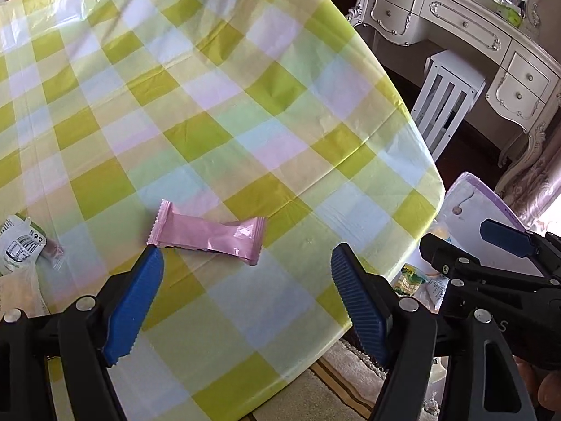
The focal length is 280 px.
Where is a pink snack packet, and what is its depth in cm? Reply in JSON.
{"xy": [208, 237], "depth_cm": 19.0}
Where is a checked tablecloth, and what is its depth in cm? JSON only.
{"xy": [166, 95], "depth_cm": 31.7}
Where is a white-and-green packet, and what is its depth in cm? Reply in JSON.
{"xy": [18, 252], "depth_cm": 15.6}
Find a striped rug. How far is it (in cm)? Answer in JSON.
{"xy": [291, 414], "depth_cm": 12.5}
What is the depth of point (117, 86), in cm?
32.3
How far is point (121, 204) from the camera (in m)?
0.226
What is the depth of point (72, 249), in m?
0.193
